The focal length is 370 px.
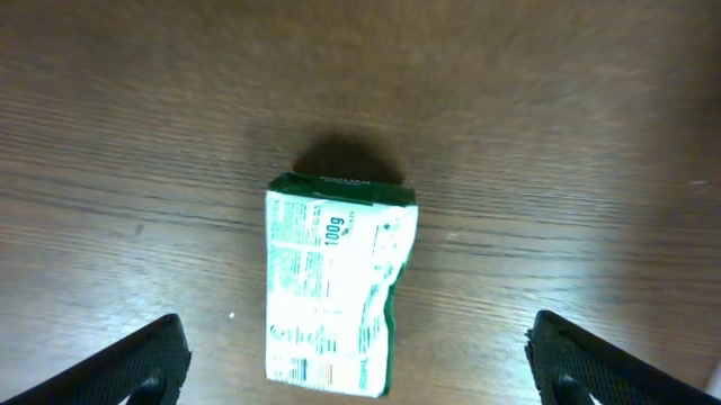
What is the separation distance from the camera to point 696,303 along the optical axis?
0.536 ft

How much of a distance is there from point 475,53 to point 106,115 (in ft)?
0.504

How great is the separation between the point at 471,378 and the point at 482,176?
4.13 inches

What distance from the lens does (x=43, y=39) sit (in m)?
0.146

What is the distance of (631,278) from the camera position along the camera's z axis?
6.37 inches

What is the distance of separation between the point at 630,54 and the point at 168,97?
0.594 ft

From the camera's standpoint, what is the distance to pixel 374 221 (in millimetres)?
130

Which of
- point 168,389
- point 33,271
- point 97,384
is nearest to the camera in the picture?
point 97,384

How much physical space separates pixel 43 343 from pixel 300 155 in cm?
17.6

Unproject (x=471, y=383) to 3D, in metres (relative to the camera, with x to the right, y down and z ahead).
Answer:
(0.056, 0.091, 0.184)

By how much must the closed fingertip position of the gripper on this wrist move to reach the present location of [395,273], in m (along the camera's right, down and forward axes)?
(0.014, -0.007, 0.044)

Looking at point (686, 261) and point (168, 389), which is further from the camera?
point (686, 261)

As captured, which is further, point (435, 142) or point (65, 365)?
point (65, 365)

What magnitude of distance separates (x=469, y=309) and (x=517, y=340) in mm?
29

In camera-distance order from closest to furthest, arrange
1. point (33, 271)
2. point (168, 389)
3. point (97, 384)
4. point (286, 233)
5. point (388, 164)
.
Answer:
point (97, 384) < point (168, 389) < point (286, 233) < point (388, 164) < point (33, 271)

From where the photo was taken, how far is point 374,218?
0.129 metres

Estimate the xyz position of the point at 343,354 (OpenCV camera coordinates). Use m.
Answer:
(-0.008, 0.060, 0.145)

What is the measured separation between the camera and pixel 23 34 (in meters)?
0.146

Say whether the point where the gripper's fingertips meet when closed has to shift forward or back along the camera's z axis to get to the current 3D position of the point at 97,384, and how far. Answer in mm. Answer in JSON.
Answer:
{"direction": "back", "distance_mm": 31}

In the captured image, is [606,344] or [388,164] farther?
[388,164]

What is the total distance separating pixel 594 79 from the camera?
5.44 inches

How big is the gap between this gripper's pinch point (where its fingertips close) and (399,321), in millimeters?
86

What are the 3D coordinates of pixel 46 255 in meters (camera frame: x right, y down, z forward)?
(-0.154, 0.026, 0.176)

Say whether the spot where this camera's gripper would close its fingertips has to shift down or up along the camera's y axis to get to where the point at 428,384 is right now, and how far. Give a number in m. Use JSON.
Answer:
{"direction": "down", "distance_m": 0.059}

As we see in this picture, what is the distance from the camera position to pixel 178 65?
14.6 cm

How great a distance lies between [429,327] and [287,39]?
142mm

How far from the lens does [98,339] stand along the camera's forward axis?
0.190 m
